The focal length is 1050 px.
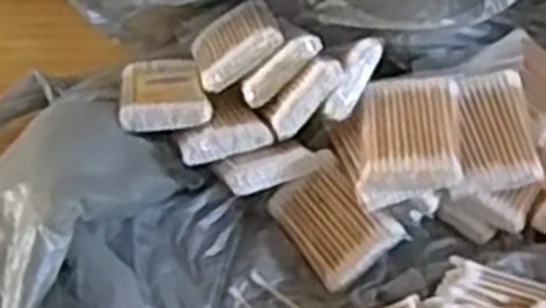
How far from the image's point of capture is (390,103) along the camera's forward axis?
0.64m

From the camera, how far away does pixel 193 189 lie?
2.190ft

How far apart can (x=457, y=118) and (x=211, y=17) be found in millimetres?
190

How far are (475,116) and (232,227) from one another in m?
0.16

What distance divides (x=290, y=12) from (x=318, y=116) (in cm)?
10.5

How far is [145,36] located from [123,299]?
223mm

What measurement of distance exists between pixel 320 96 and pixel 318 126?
24 millimetres

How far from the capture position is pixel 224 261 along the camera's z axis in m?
0.64

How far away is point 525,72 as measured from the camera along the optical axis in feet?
2.23

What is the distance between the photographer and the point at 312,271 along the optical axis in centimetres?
64.5

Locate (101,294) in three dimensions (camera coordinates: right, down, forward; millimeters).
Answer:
(-95, 78, 573)

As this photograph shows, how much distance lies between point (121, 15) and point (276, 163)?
167 mm

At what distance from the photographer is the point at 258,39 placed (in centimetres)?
65.1

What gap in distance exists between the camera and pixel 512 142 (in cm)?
64.4

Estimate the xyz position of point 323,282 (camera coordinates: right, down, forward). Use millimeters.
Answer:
(31, 78, 638)

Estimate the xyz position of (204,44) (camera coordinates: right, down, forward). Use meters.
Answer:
(-0.046, -0.073, 0.700)

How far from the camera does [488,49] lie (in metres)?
0.69

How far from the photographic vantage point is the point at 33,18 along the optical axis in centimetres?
73.6
